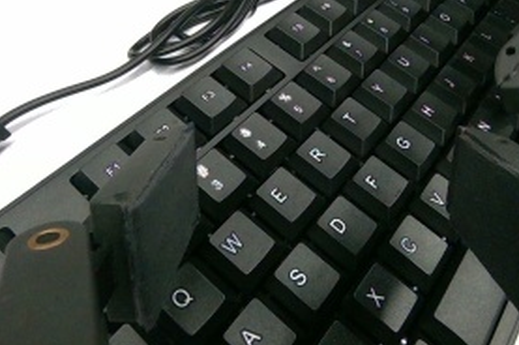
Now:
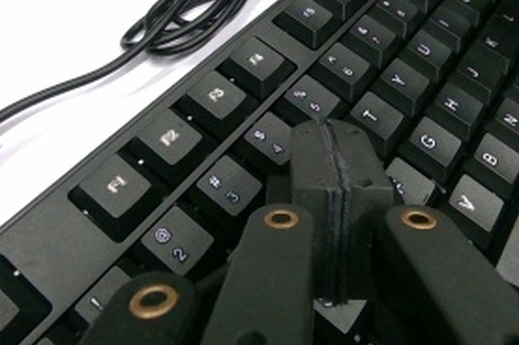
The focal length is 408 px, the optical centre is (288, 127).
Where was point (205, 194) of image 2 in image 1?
[193, 181]
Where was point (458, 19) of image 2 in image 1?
[437, 36]
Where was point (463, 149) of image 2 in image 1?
[437, 151]
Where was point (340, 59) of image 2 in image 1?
[324, 68]
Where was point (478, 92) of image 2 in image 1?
[453, 101]
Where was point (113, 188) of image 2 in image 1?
[110, 172]
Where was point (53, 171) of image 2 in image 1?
[59, 163]
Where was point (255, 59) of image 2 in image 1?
[246, 66]
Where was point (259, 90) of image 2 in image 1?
[248, 94]
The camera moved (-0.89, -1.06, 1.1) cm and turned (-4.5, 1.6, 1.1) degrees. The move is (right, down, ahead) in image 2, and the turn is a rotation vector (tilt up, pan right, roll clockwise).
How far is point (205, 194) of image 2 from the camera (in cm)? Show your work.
Same point in image 1: (193, 181)
Lens distortion: small
Corrected for the turn = (193, 181) rotated by (4.5, -1.6, -1.1) degrees = (182, 151)
Parallax in y = 151 - 194 = -43 px
Pixels from centre = 151 - 127 = 24 px
Depth = (focal length * move down - pixels from centre * move ahead) / parallax = (408 * (-1.06) - 24 * 1.1) / (-43) = (-432.48 - 26.4) / (-43) = -458.88 / (-43) = 10.7 cm
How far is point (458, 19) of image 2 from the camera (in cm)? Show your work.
Same point in image 1: (437, 36)
Lens distortion: small
Corrected for the turn = (437, 36) rotated by (4.5, -1.6, -1.1) degrees = (425, 0)
Parallax in x = 425 - 458 = -33 px
Pixels from centre = 425 - 288 = 137 px
Depth = (focal length * move right - pixels from centre * move ahead) / parallax = (408 * (-0.89) - 137 * 1.1) / (-33) = (-363.12 - 150.7) / (-33) = -513.82 / (-33) = 15.6 cm
